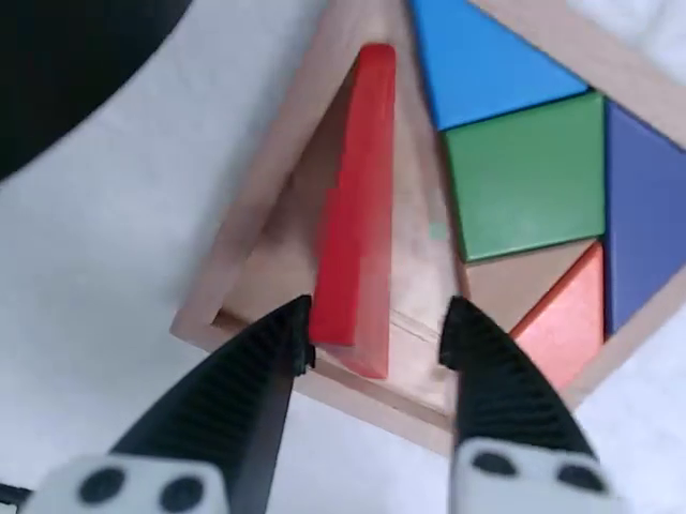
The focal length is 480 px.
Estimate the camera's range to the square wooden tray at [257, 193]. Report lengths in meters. About 0.12 meters.
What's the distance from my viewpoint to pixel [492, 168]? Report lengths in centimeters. About 12 centimeters.
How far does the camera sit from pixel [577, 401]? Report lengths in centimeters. About 15 centimeters.
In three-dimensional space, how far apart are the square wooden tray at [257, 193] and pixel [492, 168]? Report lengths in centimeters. About 6 centimeters.
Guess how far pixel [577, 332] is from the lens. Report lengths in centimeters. About 14 centimeters.
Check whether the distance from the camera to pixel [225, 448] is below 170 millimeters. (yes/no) Yes.
